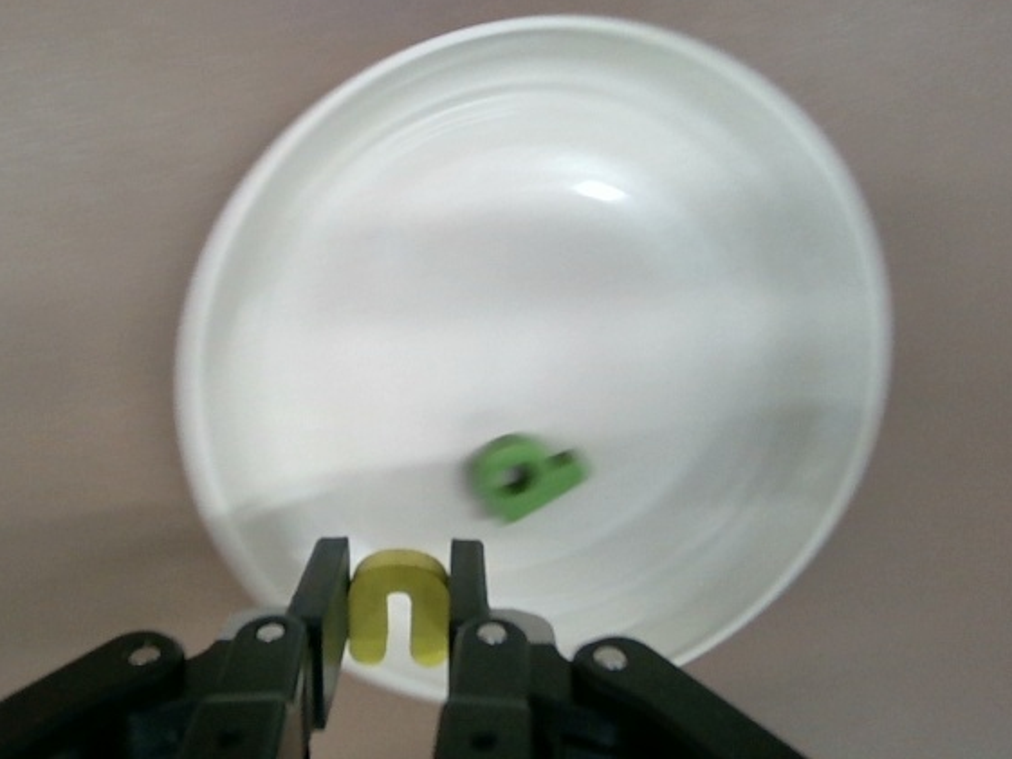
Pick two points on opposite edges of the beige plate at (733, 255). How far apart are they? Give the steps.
True size ~ 19.6 cm
Edge pixels: (195, 275), (885, 377)
Size in pixels = sqrt((885 - 195)**2 + (377 - 275)**2) = 697 px
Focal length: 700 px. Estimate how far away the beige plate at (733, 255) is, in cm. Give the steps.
Distance = focal length * true size / size in pixels = 700 * 19.6 / 697 = 19.7 cm
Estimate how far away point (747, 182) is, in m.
0.198
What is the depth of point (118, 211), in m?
0.195
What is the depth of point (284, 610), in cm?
12.8
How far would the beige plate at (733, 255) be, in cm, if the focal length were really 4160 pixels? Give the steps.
Distance = focal length * true size / size in pixels = 4160 * 19.6 / 697 = 117.0 cm
